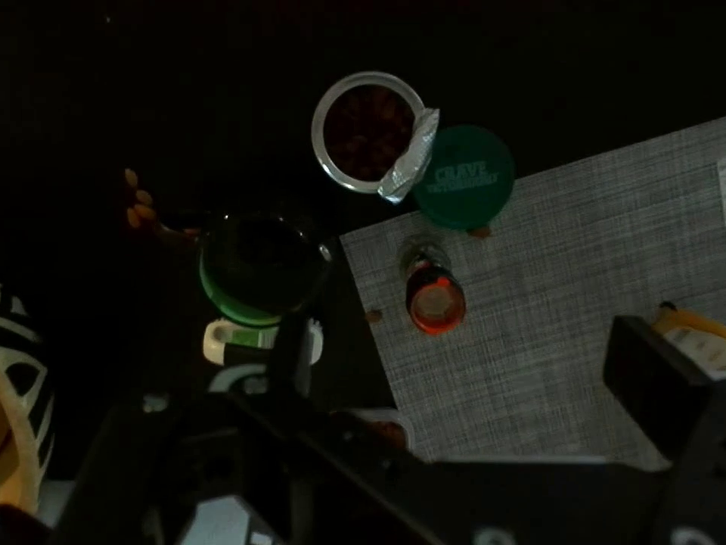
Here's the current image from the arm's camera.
how far apart the spot at (390, 219) and the green lid seen at (465, 175)
Use centimetres. Round it. Write numbers in words.
seven centimetres
Quick one: depth of the green lid seen at (465, 175)? Use centimetres. Round it. Write numbers in words.
forty-seven centimetres
I need to know: is the spot at (206, 457) nearer the camera than the spot at (16, 77) is?
yes
What distance is the spot at (390, 219) from the camera at? Use centimetres. Round it. Write numbers in words.
forty-nine centimetres
How far does the spot at (9, 415) lie from the point of view of this shot? Use centimetres. Round it. Write numbers in words.
thirty-eight centimetres
Depth to the spot at (355, 92), please. Use centimetres. Round it. Write numbers in words.
forty-one centimetres
How far apart, point to point, are the spot at (16, 77) and the spot at (206, 457)? Use centimetres. Round it. Write numbers in words.
forty-six centimetres
If I'm looking through this camera, how far away is the spot at (481, 167)? Use centimetres. Round it. Write numbers in words.
forty-seven centimetres
